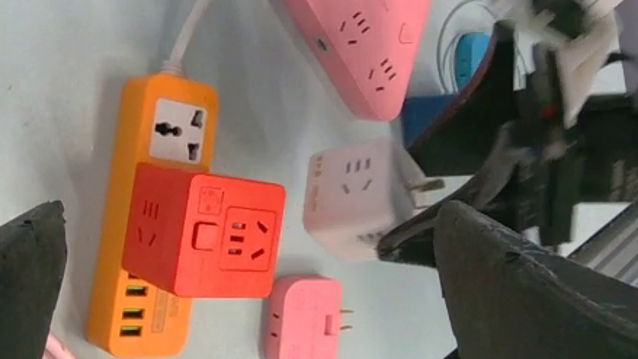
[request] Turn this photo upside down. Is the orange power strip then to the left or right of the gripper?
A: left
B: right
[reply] B
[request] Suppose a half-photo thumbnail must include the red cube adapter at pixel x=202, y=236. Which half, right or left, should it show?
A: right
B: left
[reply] B
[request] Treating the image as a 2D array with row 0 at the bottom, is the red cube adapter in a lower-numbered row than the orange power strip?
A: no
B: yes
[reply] B
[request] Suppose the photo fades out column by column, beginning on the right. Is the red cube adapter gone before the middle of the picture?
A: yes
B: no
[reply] B
